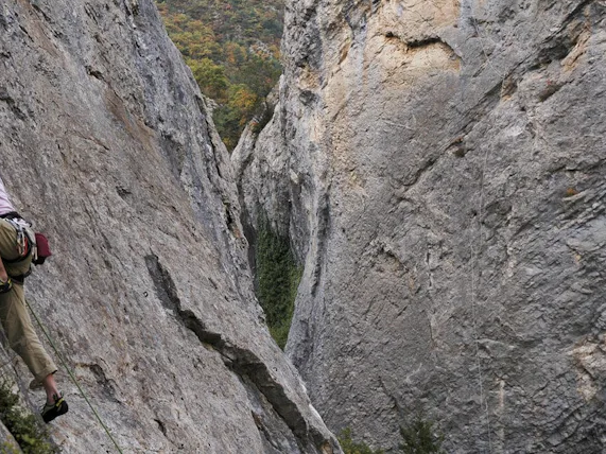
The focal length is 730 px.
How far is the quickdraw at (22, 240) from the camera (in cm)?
479.3
